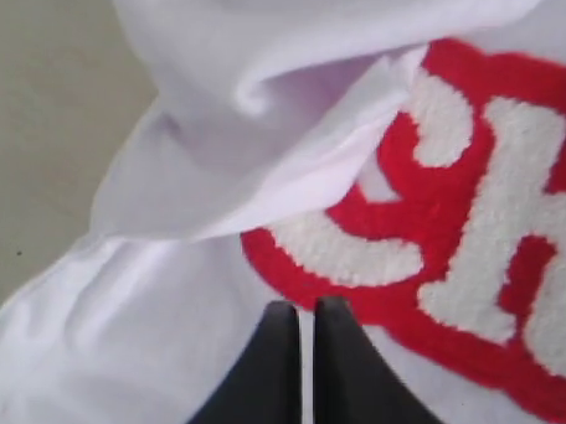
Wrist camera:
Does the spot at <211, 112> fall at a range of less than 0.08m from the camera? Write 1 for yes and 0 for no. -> 0
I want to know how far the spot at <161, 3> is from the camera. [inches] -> 6.7in from the camera.
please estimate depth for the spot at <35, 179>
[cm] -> The depth is 22.6cm.
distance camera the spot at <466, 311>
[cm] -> Around 16.3cm.
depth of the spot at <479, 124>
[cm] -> I'd say 16.0cm.
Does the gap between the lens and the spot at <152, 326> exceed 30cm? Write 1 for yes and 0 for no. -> 0
